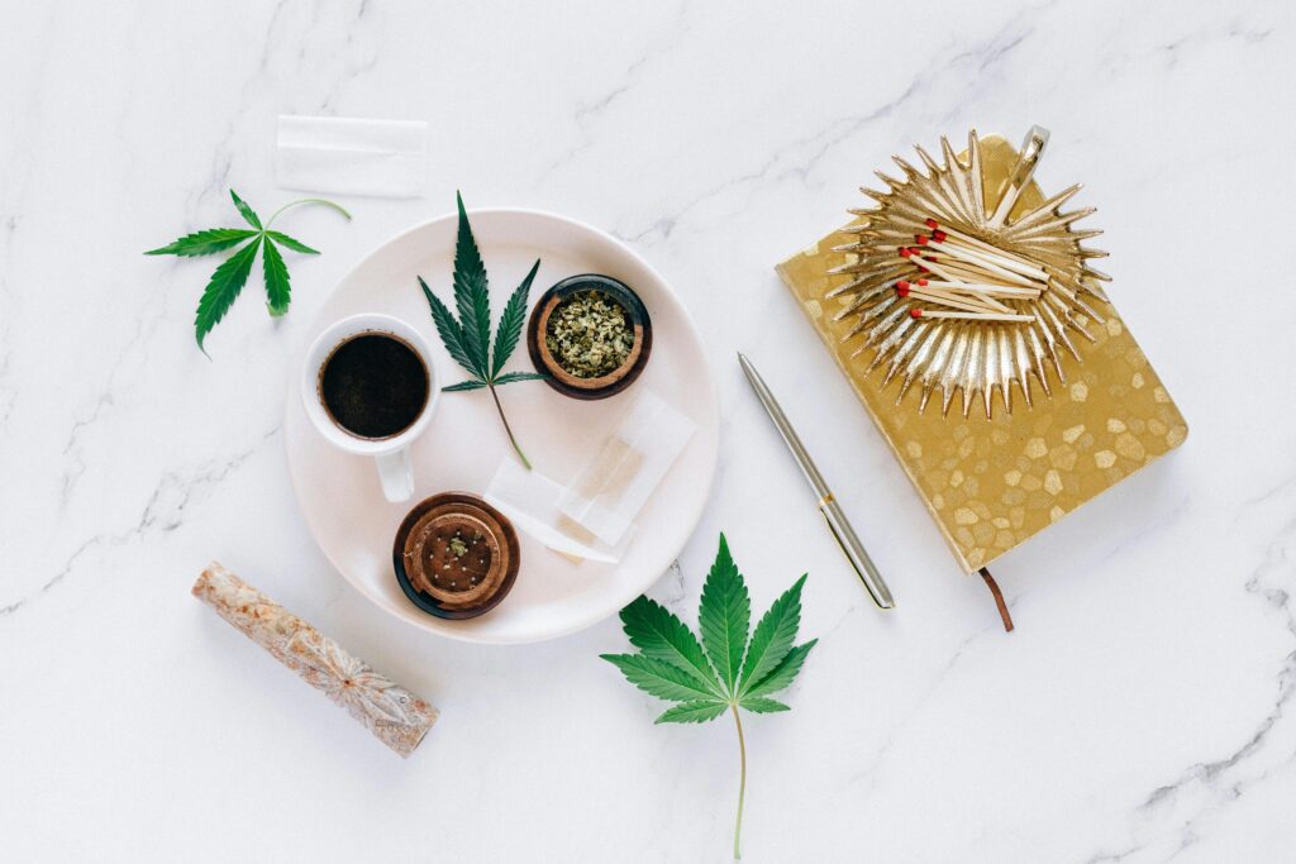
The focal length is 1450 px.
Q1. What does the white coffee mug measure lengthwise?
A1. Somewhere around 85 millimetres.

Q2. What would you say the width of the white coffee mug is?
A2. 60 millimetres or so.

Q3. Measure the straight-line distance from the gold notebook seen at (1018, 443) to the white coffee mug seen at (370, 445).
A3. About 299 millimetres apart.

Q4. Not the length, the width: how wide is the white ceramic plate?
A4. About 204 millimetres, judging by the image.

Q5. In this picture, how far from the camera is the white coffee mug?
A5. 643 millimetres.

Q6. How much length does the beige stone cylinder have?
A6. Looks like 129 millimetres.

